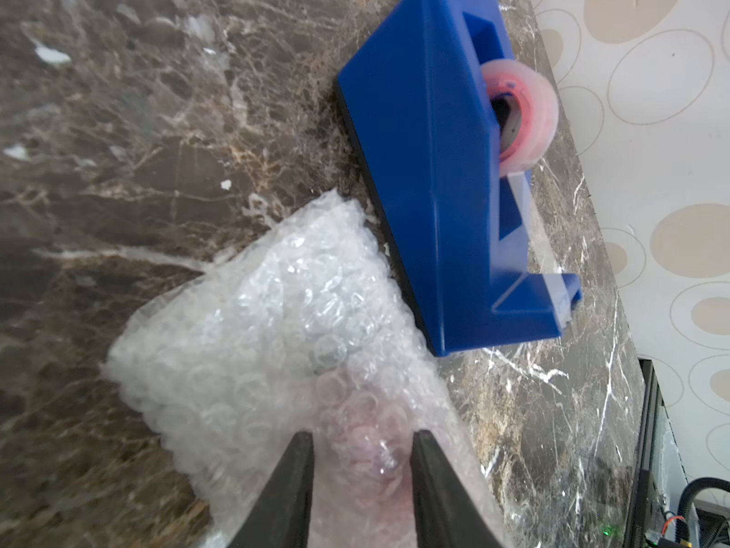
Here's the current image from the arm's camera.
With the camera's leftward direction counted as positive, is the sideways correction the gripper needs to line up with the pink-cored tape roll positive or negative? Negative.
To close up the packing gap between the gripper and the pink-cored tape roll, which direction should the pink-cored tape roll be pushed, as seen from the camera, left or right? Left.
